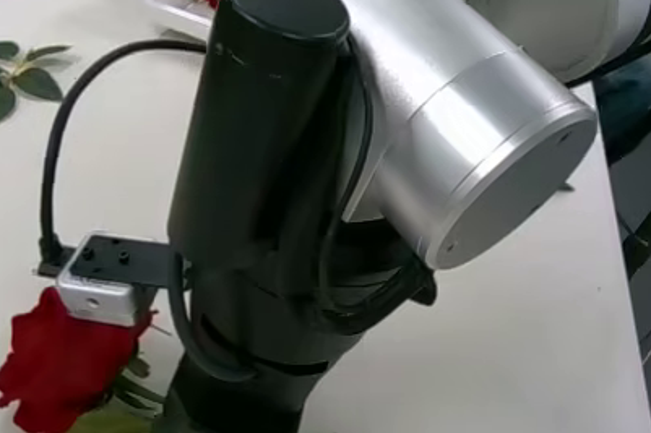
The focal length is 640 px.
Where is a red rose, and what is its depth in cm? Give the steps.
Pixel: (51, 365)
Endpoints: (11, 351), (112, 381)
Span in pixels = √((112 − 11)² + (381 − 351)²) = 105 px
True span ≈ 5.6 cm
Depth = focal length × true span / span in pixels = 640 × 5.6 / 105 = 34.1 cm
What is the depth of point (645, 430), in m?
0.426
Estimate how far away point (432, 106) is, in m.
0.185
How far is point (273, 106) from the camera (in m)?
0.183
